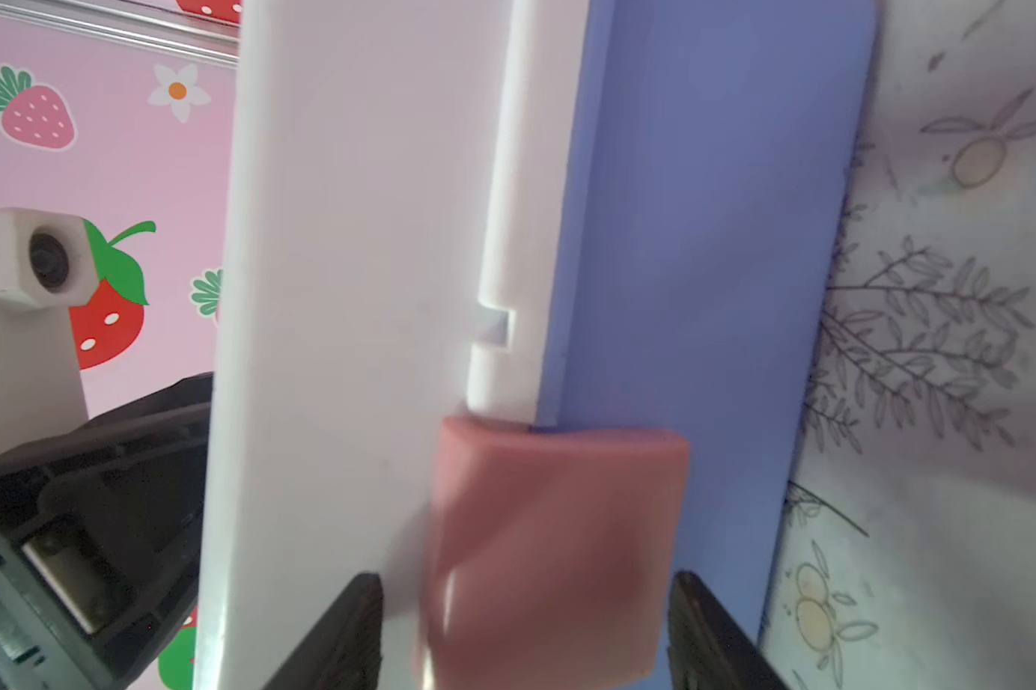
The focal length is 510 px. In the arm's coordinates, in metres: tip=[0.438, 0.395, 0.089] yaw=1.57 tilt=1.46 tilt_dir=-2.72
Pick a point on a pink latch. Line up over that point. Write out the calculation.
Pink latch: pixel (546, 562)
Where the gripper would land: (519, 602)
Gap right in the image: about 0.010 m
Gap up in the image: about 0.005 m
Image right, in the arm's axes = (cos(yaw), sin(yaw)) = (cos(1.57), sin(1.57)) = (0.001, 1.000)
Image up, in the arm's axes = (-sin(yaw), cos(yaw)) = (-1.000, 0.001)
Move = gap right * image right + gap up * image up = 0.010 * (0.001, 1.000) + 0.005 * (-1.000, 0.001) = (-0.005, 0.010) m
Target = tip + move = (0.438, 0.395) + (-0.005, 0.010) = (0.433, 0.405) m
Length of the move = sqrt((-0.005)^2 + 0.010^2) = 0.011 m
Already lined up (within 0.02 m)? 0.011 < 0.02, so yes
